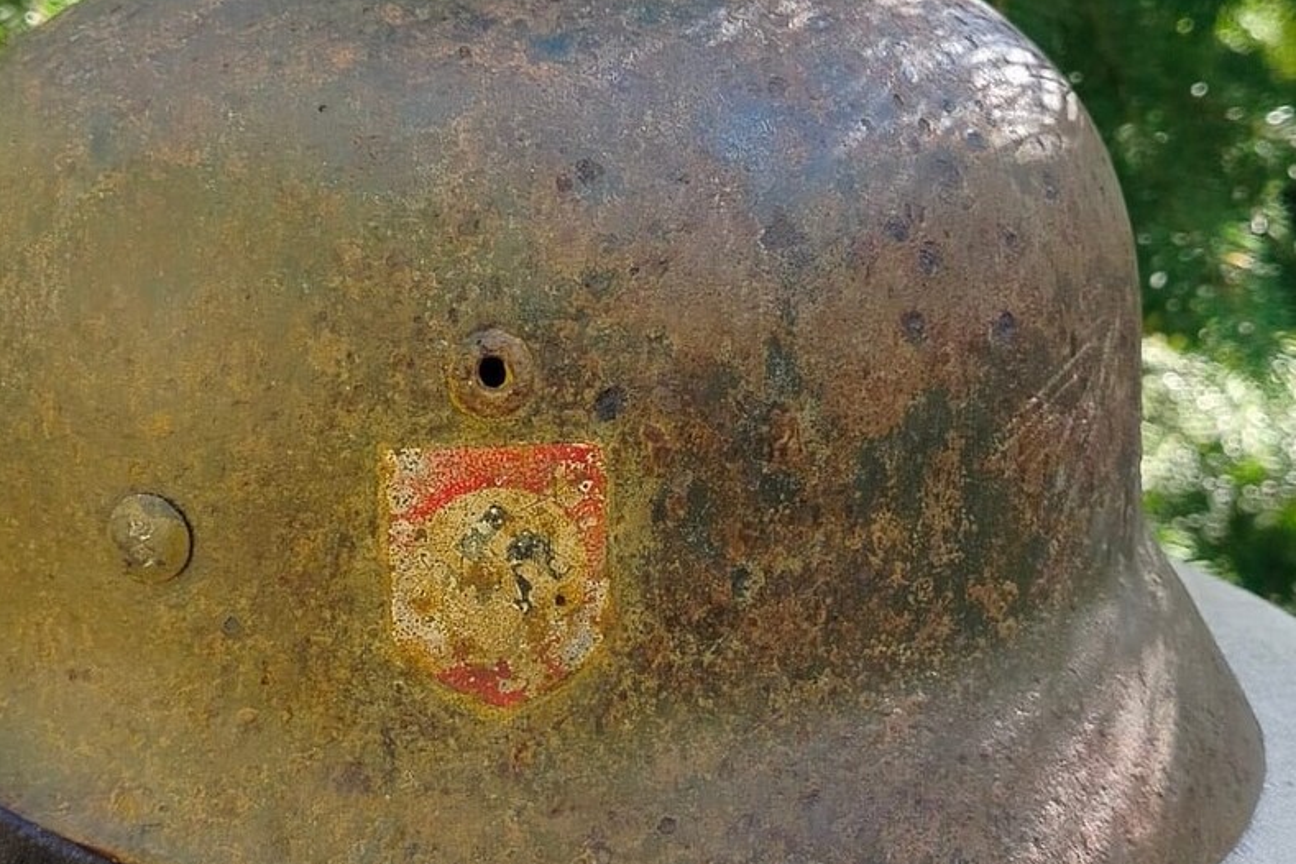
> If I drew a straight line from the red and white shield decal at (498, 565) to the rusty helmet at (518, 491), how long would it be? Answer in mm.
13mm
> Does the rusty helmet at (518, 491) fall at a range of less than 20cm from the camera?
No
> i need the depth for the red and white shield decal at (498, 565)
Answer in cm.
42.2cm
